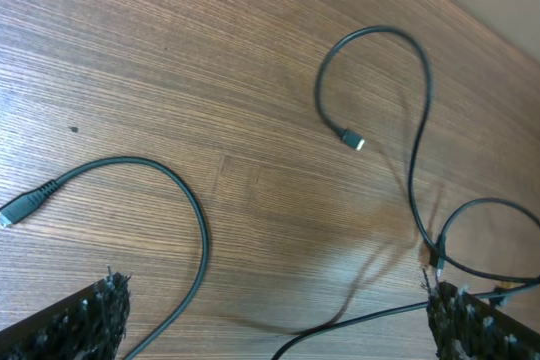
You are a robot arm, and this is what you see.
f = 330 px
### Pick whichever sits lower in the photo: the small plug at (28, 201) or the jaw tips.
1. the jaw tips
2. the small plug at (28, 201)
1.

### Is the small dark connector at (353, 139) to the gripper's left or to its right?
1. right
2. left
1.

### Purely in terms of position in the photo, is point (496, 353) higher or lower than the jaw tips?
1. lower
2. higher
1.

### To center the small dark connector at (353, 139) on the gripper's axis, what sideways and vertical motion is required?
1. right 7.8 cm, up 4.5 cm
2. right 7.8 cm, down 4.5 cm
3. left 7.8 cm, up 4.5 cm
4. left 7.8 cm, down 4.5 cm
2.

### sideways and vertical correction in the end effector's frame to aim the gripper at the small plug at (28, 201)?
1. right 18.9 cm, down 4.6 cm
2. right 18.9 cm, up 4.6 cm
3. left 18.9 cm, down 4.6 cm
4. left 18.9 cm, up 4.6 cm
3.

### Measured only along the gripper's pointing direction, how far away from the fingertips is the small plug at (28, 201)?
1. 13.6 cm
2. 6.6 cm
1.

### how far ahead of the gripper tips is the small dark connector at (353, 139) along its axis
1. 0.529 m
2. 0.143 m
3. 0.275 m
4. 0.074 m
3.

